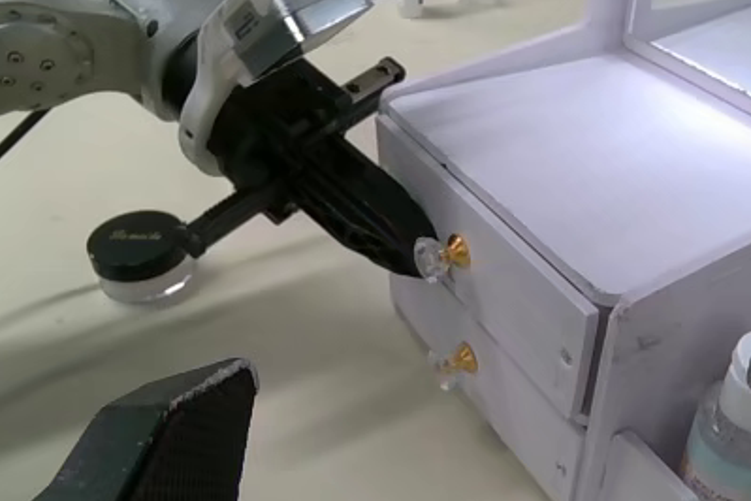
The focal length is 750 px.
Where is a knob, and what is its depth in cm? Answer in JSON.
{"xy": [433, 258], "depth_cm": 29.4}
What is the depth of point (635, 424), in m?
0.26
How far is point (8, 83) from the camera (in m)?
0.29
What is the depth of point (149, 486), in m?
0.07
